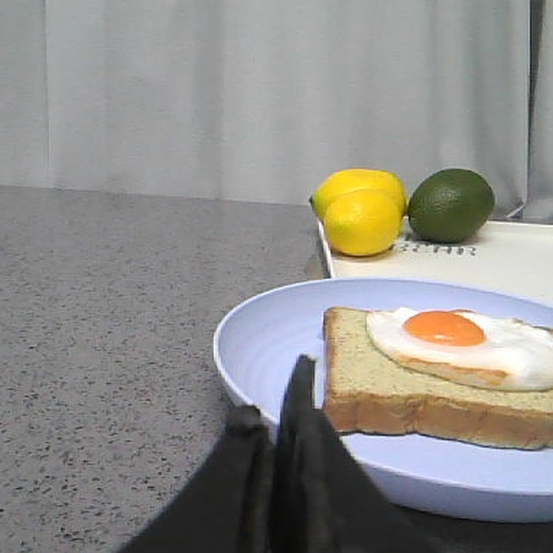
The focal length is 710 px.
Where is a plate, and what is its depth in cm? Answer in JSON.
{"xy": [533, 477], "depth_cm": 30.3}
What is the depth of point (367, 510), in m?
0.09
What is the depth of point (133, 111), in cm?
74.4
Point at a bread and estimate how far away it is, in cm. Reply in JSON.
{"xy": [376, 394], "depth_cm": 31.2}
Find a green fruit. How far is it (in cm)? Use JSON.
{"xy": [452, 202], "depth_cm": 62.8}
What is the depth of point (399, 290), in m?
0.45
